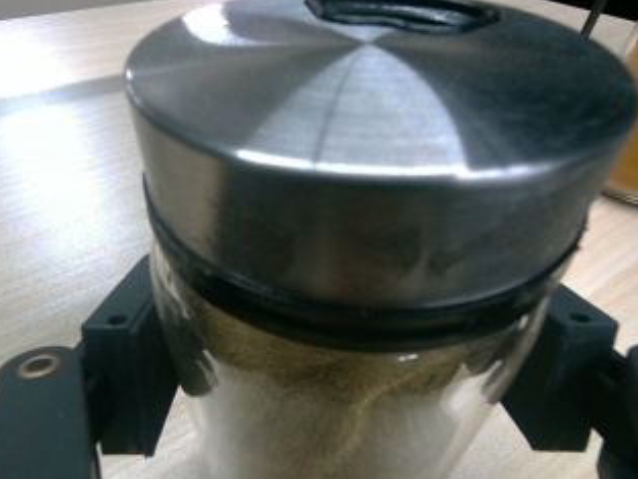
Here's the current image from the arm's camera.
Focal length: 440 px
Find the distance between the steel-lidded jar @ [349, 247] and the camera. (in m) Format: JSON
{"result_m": 0.050}
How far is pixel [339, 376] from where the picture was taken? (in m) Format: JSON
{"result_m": 0.061}
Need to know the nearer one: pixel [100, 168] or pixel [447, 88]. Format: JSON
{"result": "pixel [447, 88]"}
